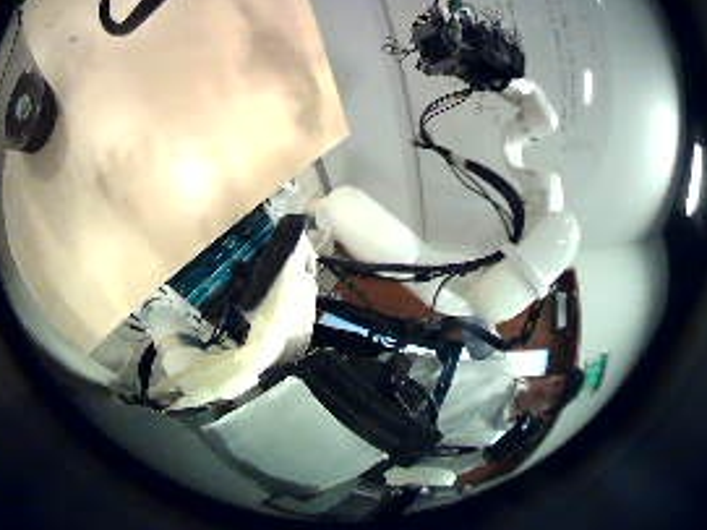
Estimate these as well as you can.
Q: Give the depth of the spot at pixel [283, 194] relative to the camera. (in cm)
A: approximately 52.9 centimeters
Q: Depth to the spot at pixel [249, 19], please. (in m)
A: approximately 0.169 meters
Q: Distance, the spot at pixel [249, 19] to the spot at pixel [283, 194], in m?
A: approximately 0.504 meters
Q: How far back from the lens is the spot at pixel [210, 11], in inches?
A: approximately 3.9 inches
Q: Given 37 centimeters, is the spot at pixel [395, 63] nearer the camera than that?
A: no
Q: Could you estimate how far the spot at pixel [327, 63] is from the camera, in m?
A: approximately 0.429 meters
